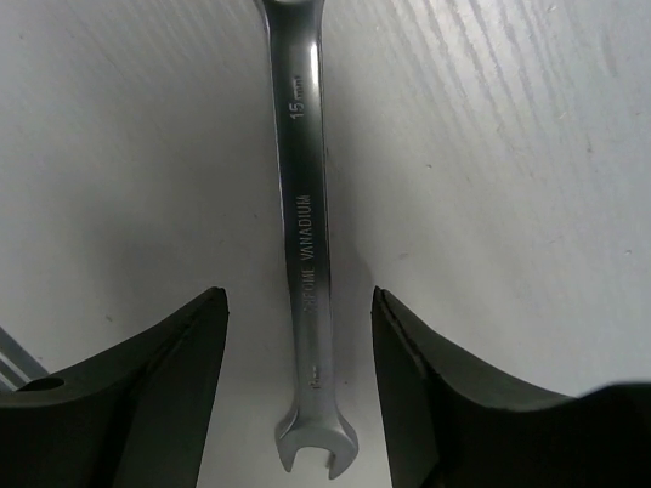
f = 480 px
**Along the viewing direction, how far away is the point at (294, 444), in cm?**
18.5 cm

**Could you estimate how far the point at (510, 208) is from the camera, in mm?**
145 mm

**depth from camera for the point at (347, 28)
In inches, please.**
4.9 in

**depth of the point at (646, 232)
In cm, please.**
14.8 cm

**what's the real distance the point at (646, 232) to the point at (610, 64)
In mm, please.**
54 mm

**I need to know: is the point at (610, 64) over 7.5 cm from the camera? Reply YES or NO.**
YES

